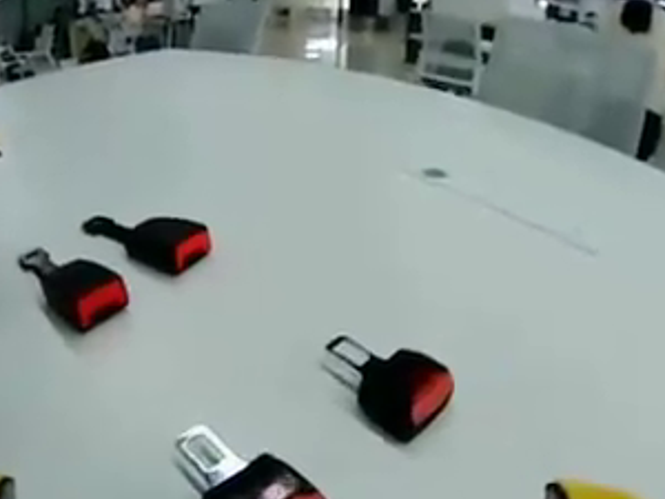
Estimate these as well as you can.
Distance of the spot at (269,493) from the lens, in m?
0.201 metres

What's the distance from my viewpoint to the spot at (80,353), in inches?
11.7 inches

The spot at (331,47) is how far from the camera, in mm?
5287 millimetres

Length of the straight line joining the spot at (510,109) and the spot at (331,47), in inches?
182.1 inches

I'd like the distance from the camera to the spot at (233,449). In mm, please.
250 millimetres

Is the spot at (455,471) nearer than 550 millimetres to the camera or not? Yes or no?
yes

